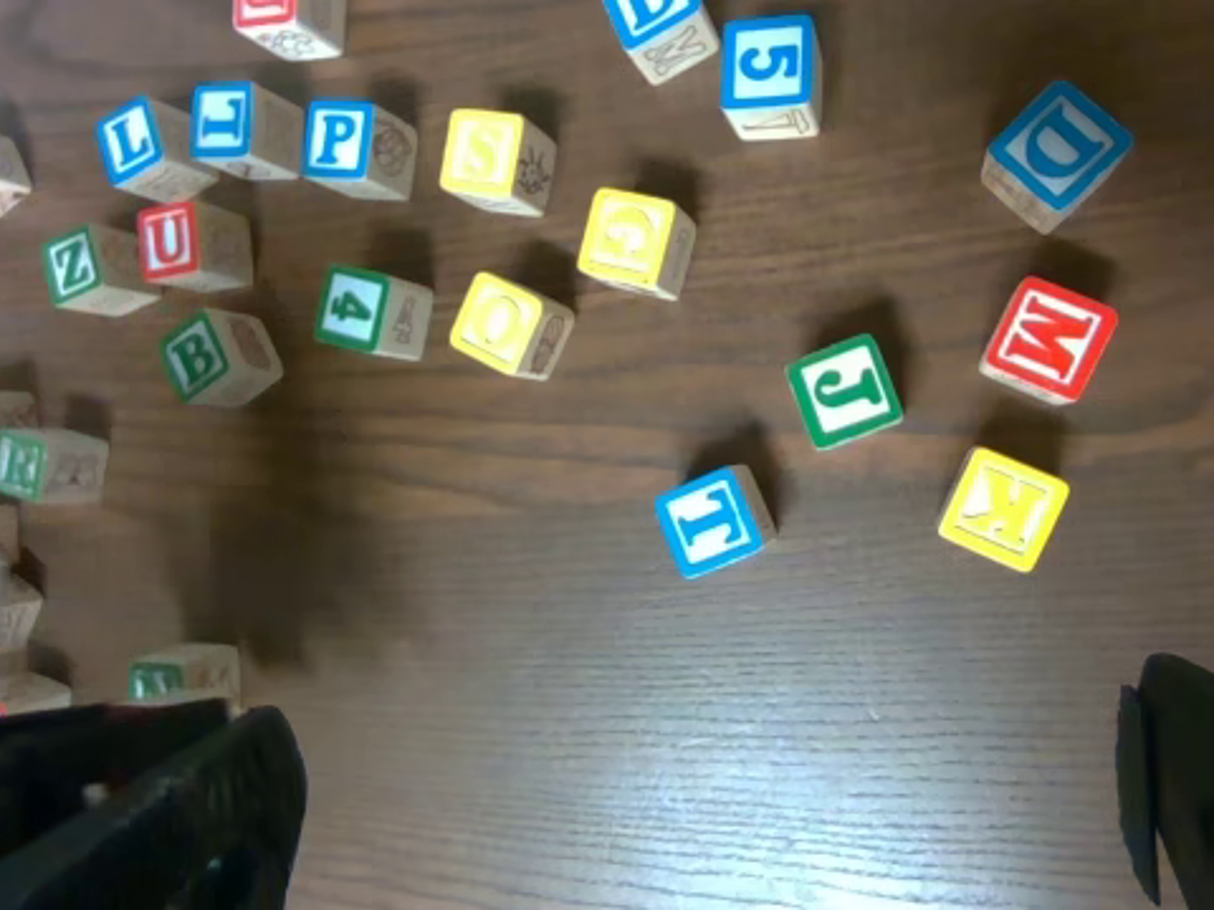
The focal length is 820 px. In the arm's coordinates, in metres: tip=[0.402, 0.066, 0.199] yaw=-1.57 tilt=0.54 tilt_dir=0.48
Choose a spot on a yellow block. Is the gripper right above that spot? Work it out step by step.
Yellow block: pixel (502, 314)
Spot straight below the gripper: (842, 573)
Gap right in the image: about -0.118 m
Gap up in the image: about 0.092 m
Image right, in the arm's axes = (cos(yaw), sin(yaw)) = (cos(-1.57), sin(-1.57)) = (0.001, -1.000)
Image up, in the arm's axes = (-sin(yaw), cos(yaw)) = (1.000, 0.001)
Move = gap right * image right + gap up * image up = -0.118 * (0.001, -1.000) + 0.092 * (1.000, 0.001) = (0.092, 0.118) m
New position = tip + move = (0.402, 0.066) + (0.092, 0.118) = (0.494, 0.184) m
Length of the move = sqrt(0.092^2 + 0.118^2) = 0.150 m
Lined up (within 0.02 m)? 0.150 >= 0.02, so no
